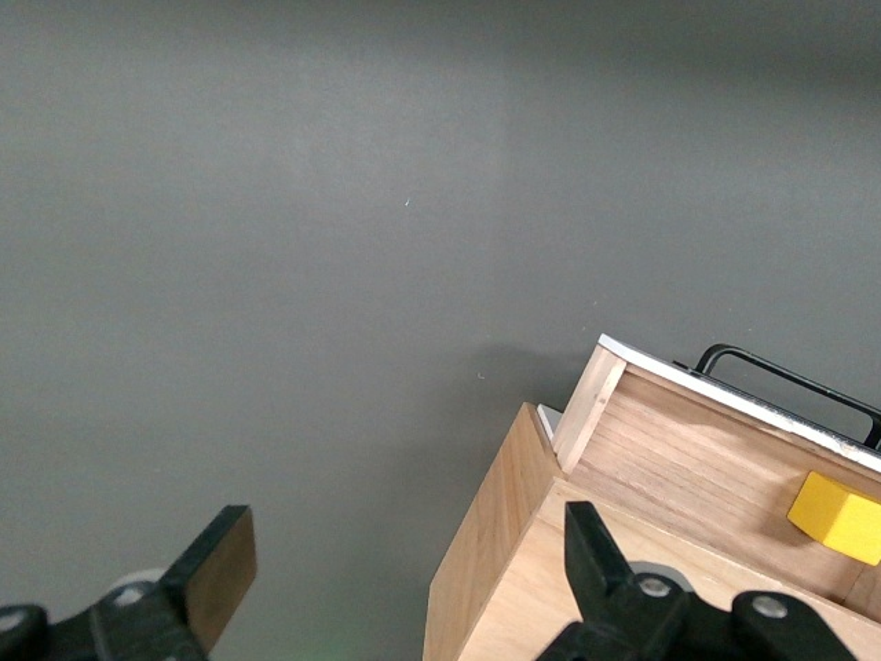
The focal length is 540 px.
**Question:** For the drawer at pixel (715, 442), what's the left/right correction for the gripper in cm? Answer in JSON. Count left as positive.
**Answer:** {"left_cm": -24.9}

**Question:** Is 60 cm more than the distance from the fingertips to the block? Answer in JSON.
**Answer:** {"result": true}

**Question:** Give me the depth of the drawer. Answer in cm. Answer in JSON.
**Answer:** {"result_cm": 47.0}

